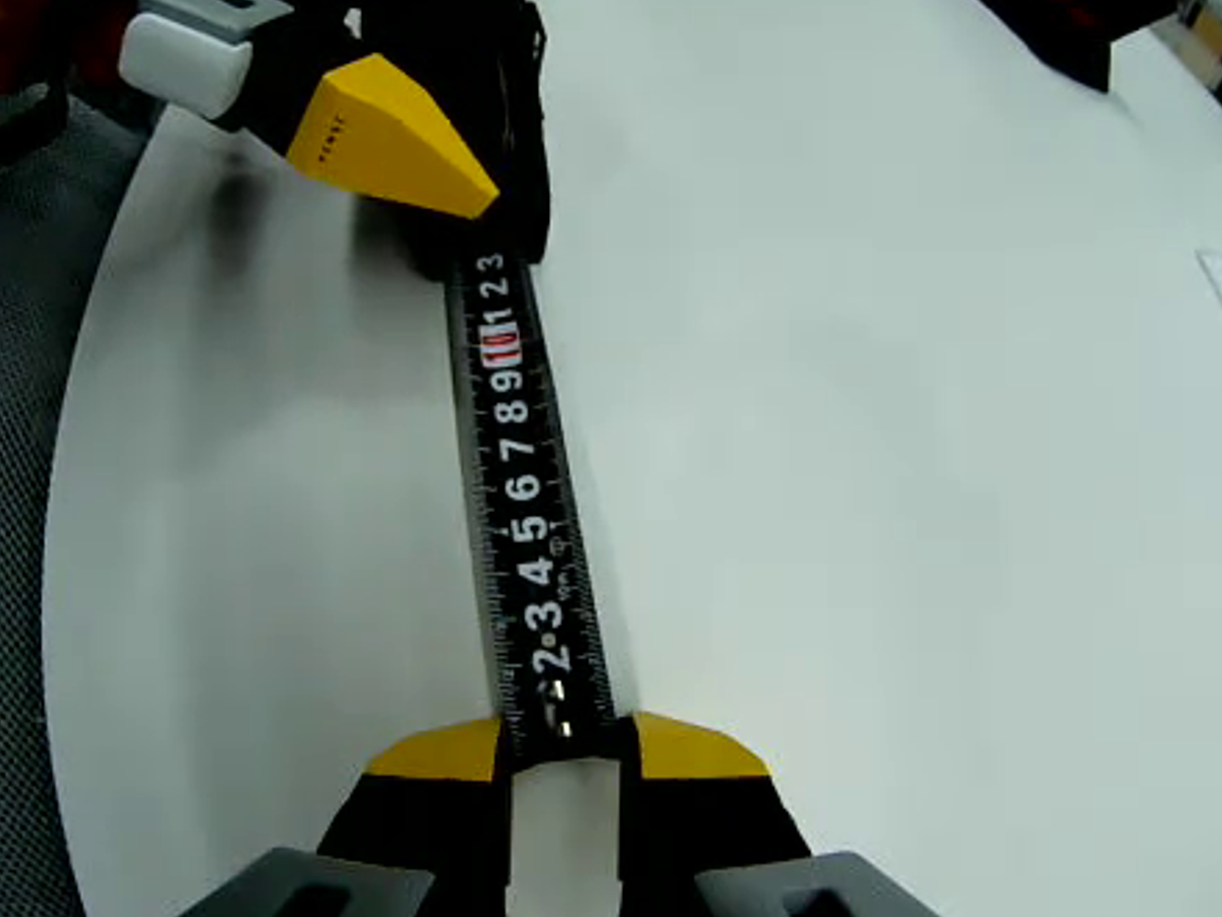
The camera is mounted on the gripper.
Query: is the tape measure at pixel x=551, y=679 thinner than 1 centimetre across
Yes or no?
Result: no
